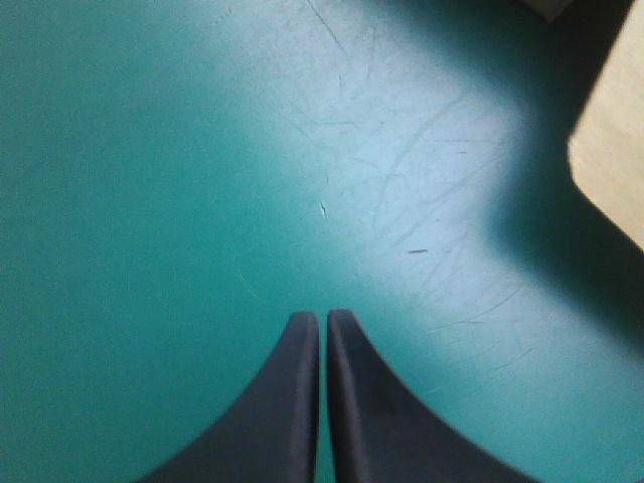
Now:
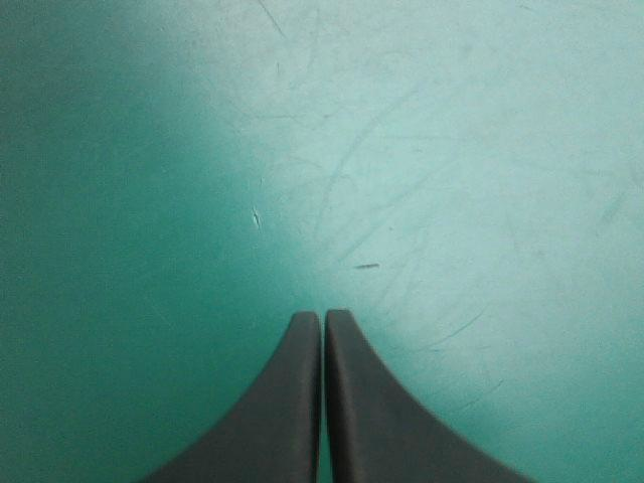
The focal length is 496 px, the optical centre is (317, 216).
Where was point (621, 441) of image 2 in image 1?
[634, 399]
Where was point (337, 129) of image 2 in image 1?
[392, 133]
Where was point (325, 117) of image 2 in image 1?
[381, 123]
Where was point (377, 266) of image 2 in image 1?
[426, 251]
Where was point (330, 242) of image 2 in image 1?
[386, 230]
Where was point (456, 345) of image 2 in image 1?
[493, 318]
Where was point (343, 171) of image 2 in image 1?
[397, 170]
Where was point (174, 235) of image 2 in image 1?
[256, 224]
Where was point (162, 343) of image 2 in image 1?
[249, 312]
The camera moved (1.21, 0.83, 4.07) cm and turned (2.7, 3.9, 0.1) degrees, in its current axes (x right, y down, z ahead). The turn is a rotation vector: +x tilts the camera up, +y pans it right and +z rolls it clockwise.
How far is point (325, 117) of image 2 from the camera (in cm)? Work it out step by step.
Match in image 1: (381, 123)
Lens distortion: small
Without the rotation = (381, 123) rotated by (-2.7, -3.9, -0.1) degrees = (346, 147)
Disparity in y = 147 - 117 = 30 px
Pixels from centre = 147 - 216 = -69 px
Depth = (focal length * move down - pixels from centre * move ahead) / disparity = (496 * 0.83 - (-69) * 4.07) / 30 = (411.68 - (-280.83)) / 30 = 692.51 / 30 = 23.1 cm
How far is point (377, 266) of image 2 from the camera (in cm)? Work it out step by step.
Match in image 1: (426, 251)
Lens distortion: small
Without the rotation = (426, 251) rotated by (-2.7, -3.9, -0.1) degrees = (392, 274)
Disparity in x = 392 - 377 = 15 px
Pixels from centre = 392 - 317 = 75 px
Depth = (focal length * move right - pixels from centre * move ahead) / disparity = (496 * 1.21 - 75 * 4.07) / 15 = (600.16 - 305.25) / 15 = 294.91 / 15 = 19.7 cm
